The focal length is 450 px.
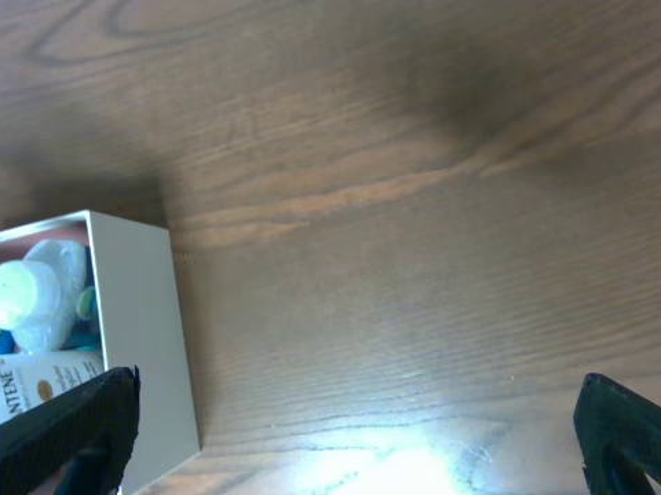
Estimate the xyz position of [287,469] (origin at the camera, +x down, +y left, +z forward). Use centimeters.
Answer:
(17.1, 3.3, 34.6)

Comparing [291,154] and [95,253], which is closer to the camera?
[95,253]

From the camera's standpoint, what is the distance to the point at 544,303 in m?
0.31

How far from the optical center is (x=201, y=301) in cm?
38.0

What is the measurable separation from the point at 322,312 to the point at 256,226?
0.09 meters

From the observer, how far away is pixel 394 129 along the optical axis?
35.2cm

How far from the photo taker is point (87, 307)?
0.30 meters

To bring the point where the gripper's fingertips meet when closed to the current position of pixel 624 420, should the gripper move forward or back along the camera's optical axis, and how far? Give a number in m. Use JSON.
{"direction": "back", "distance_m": 0.018}

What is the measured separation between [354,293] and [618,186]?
206 mm

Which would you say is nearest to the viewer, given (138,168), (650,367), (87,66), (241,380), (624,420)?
(624,420)

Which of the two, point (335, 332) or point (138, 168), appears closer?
point (335, 332)

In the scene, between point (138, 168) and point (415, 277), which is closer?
point (415, 277)

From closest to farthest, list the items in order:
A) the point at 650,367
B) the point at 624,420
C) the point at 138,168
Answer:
the point at 624,420 → the point at 650,367 → the point at 138,168

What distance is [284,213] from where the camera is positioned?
1.209ft

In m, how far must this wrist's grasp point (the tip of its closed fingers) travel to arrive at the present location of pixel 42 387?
0.23

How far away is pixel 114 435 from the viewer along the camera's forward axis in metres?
0.09

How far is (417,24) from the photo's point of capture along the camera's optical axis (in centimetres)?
35.6

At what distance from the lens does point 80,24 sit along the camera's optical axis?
0.45 metres

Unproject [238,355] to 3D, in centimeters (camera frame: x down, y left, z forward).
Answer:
(8.7, 7.3, 36.6)

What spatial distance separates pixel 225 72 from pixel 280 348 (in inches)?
9.62

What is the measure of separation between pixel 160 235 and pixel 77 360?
4.89 inches

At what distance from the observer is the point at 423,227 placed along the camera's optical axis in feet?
1.11

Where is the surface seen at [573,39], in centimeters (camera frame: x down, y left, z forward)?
(-15.7, -18.3, 32.3)

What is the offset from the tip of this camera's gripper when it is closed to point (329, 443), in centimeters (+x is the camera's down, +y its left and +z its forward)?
(11.4, 0.5, 24.4)

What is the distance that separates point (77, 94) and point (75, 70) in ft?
0.08

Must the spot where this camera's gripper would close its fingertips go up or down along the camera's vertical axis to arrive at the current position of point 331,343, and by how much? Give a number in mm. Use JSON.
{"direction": "down", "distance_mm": 40}

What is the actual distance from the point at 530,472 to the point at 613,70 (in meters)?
0.29
